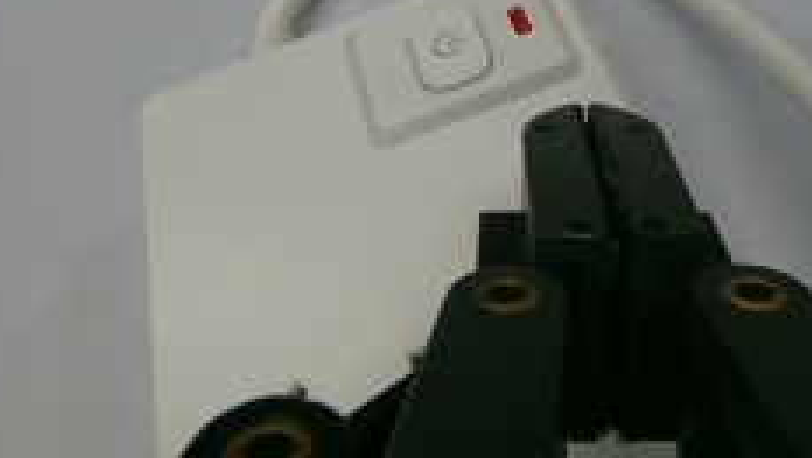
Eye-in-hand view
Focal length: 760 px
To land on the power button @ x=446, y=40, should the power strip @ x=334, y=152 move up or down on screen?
Up
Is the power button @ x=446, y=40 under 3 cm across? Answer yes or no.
Yes
